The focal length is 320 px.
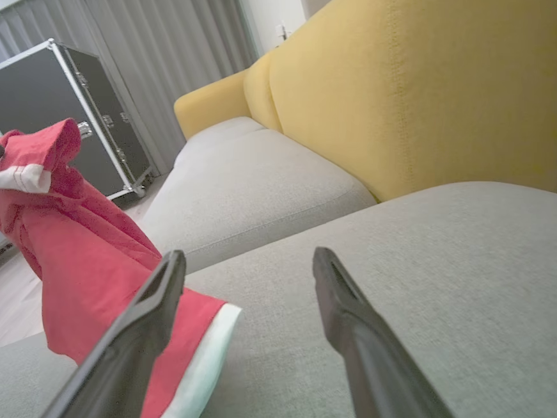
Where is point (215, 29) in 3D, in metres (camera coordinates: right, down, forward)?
(-0.636, -1.789, 3.221)

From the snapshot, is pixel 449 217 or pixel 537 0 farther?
pixel 537 0

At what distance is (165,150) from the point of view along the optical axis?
3462 mm

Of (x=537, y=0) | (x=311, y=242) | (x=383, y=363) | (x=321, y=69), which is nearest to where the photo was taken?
(x=383, y=363)

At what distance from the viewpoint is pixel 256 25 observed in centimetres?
282.1

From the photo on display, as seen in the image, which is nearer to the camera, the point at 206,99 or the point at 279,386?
the point at 279,386

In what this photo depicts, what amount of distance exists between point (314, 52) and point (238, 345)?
71.3 centimetres

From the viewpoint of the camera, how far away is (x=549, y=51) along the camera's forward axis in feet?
1.691

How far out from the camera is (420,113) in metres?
0.523

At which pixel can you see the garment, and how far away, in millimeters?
(84, 260), 197 millimeters

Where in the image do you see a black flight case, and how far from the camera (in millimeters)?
(52, 107), 2163 millimeters

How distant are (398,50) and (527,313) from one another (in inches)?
16.24

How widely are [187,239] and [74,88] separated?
7.280ft

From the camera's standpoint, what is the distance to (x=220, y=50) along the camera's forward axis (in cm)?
328.3

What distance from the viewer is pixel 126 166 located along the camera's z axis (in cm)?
252.6

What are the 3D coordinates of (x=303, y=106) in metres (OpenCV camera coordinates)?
(0.075, -0.316, 1.022)

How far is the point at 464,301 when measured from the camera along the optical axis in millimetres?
237

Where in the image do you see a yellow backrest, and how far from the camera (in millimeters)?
(410, 87), 510 millimeters

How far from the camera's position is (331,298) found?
86 mm

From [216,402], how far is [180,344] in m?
0.053
